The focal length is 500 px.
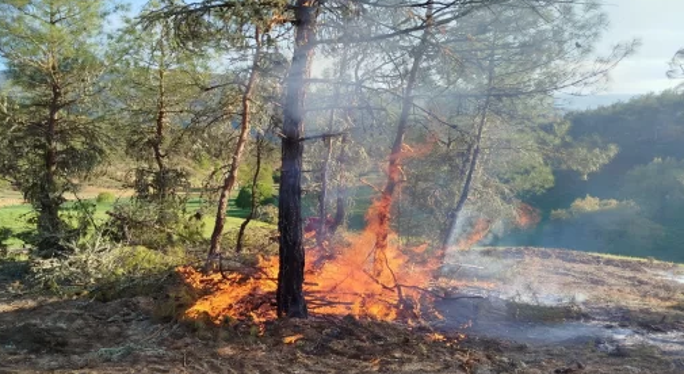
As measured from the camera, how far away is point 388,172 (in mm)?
11143

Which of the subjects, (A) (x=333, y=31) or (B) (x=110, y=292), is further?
(B) (x=110, y=292)

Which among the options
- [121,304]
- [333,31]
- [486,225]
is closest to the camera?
[333,31]

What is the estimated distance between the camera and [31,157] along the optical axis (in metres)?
12.2

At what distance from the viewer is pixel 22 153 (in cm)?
1194

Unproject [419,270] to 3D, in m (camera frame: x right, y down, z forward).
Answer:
(1.67, 1.80, 11.06)

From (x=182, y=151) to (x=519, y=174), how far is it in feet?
41.0

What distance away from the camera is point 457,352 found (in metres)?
5.94

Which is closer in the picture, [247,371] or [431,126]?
[247,371]

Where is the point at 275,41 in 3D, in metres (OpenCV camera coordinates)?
(-0.77, -1.69, 5.74)

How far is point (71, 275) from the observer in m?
9.82

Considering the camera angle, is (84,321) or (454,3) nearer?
(454,3)

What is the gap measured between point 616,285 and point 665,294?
1.27m

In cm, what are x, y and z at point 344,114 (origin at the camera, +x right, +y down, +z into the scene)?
(5, -162, 1123)

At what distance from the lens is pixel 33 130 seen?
11645 millimetres

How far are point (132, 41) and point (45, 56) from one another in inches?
84.2

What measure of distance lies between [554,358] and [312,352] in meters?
2.82

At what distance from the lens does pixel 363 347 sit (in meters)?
5.83

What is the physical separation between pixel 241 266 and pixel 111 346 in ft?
12.7

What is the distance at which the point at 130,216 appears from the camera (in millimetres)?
11802

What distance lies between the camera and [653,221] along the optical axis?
34.2m

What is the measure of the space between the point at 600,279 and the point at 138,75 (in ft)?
45.9

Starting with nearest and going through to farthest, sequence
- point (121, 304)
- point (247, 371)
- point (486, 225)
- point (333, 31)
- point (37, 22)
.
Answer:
point (247, 371)
point (333, 31)
point (121, 304)
point (37, 22)
point (486, 225)
